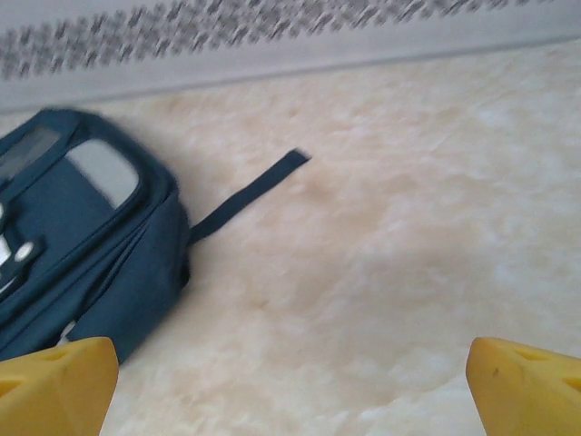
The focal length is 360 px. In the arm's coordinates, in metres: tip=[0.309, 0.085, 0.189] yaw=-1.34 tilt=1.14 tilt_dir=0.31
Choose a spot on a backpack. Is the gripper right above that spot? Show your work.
Backpack: pixel (82, 254)
Spot straight below the gripper: below the picture
Error right in the picture: about -0.184 m
Error up in the picture: about 0.124 m
Picture right, in the arm's axes = (cos(yaw), sin(yaw)) = (cos(-1.34), sin(-1.34)) = (0.229, -0.973)
Picture up, in the arm's axes = (-sin(yaw), cos(yaw)) = (0.973, 0.229)
Move = error right * picture right + error up * picture up = -0.184 * (0.229, -0.973) + 0.124 * (0.973, 0.229) = (0.079, 0.207) m
Target = tip + move = (0.309, 0.085) + (0.079, 0.207) = (0.388, 0.292) m
Length of the move = sqrt(0.079^2 + 0.207^2) = 0.222 m
Lined up (within 0.02 m)? 0.222 >= 0.02, so no
